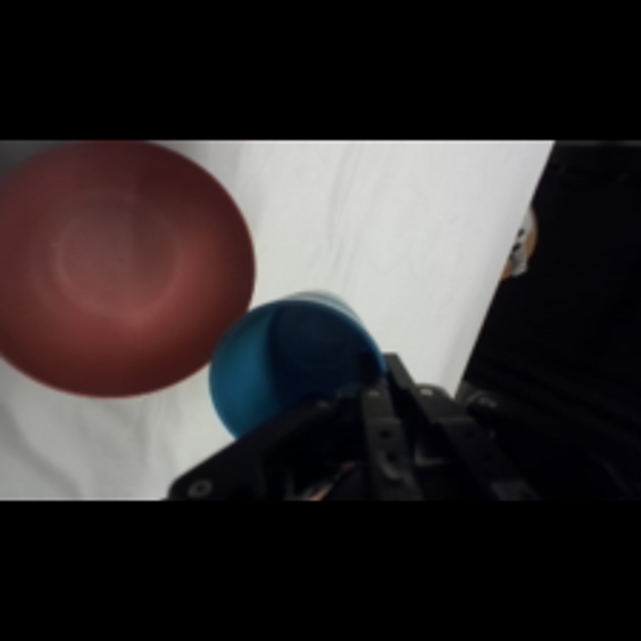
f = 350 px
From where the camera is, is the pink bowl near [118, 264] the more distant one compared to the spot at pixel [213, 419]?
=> No.
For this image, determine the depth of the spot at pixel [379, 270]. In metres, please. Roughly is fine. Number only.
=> 0.46
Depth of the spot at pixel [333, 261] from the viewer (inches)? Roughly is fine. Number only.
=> 16
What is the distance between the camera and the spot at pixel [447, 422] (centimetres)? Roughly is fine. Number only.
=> 9
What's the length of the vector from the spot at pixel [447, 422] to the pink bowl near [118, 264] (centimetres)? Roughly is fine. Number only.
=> 27
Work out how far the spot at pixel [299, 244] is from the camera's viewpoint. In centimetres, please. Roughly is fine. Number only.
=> 37
